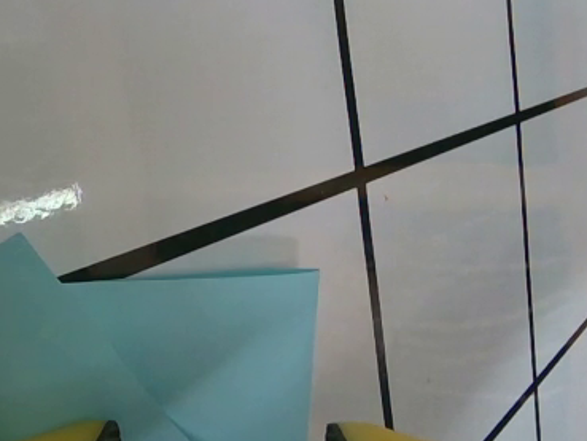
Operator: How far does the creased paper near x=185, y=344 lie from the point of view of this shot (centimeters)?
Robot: Approximately 11.0 centimeters.
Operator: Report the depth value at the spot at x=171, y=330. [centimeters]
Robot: The spot at x=171, y=330 sits about 10.8 centimeters away.
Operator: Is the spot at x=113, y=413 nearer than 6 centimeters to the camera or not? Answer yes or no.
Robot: no
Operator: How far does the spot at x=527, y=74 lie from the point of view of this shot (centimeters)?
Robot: Maybe 23.4 centimeters.
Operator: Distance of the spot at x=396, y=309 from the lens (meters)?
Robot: Looks like 0.167 meters.
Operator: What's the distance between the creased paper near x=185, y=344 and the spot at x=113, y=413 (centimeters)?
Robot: It's about 1.8 centimeters.
